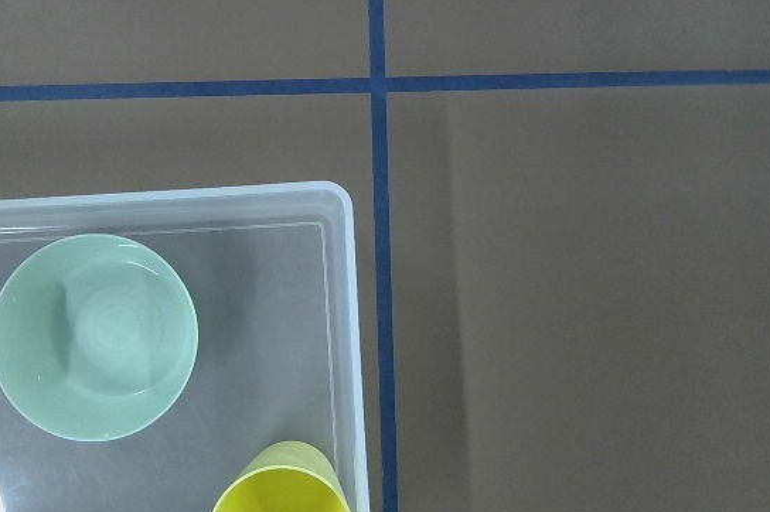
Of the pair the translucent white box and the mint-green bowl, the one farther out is the mint-green bowl.
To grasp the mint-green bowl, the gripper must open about 12.0 cm.
